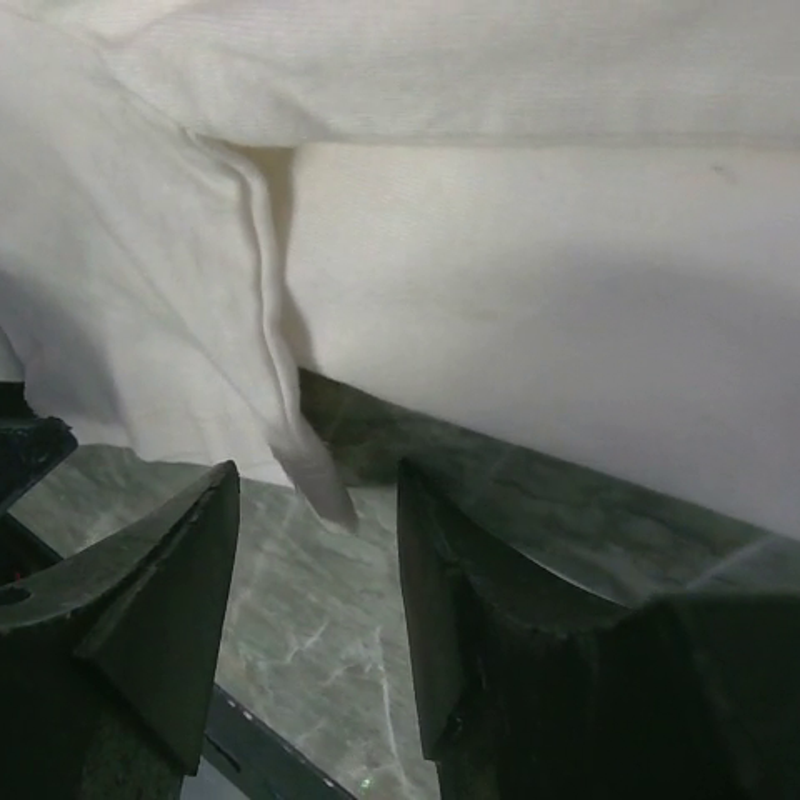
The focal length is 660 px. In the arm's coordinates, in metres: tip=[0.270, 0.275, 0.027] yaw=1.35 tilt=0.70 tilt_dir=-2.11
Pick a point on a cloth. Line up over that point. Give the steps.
Cloth: at (602, 267)
Going straight down, the gripper lands at: (316, 477)
Error right in the picture ≈ 0.047 m
Error up in the picture ≈ 0.065 m
Picture right, in the arm's axes = (cos(yaw), sin(yaw)) = (cos(1.35), sin(1.35)) = (0.219, 0.976)
Picture up, in the arm's axes = (-sin(yaw), cos(yaw)) = (-0.976, 0.219)
Move = error right × picture right + error up × picture up = 0.047 × (0.219, 0.976) + 0.065 × (-0.976, 0.219) = (-0.053, 0.060) m
Goal = tip + move = (0.270, 0.275) + (-0.053, 0.060) = (0.217, 0.335) m
Distance to move = √((-0.053)² + 0.060²) = 0.080 m
Lined up before moving (within 0.02 m)? 0.080 ≥ 0.02, so no
